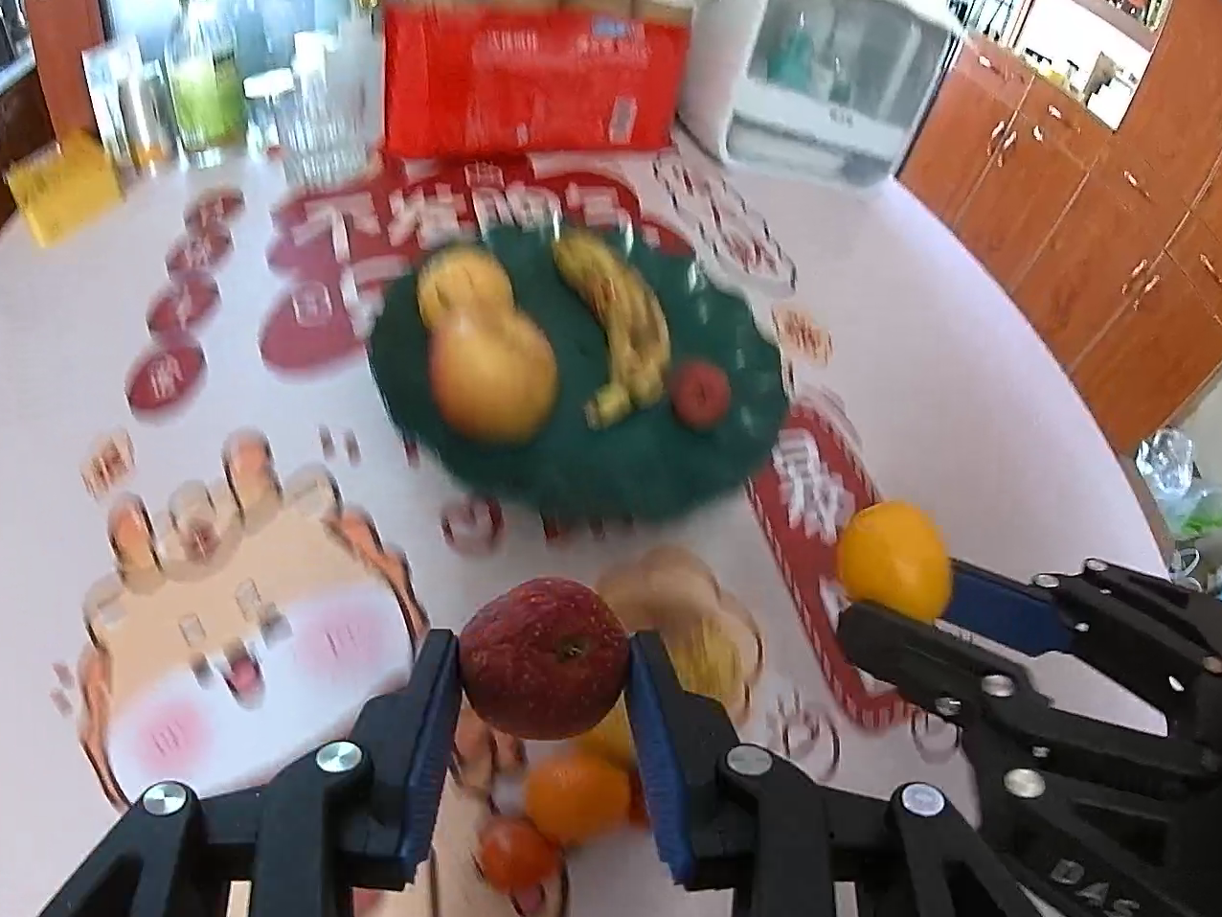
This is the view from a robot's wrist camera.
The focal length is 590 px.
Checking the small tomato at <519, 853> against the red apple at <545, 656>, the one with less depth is the red apple.
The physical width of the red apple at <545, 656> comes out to 3 cm.
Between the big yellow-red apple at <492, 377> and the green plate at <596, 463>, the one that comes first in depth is the big yellow-red apple.
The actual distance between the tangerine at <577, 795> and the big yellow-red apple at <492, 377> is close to 18 cm.
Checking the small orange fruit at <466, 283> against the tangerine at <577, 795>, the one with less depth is the tangerine.
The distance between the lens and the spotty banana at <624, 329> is 31 cm.
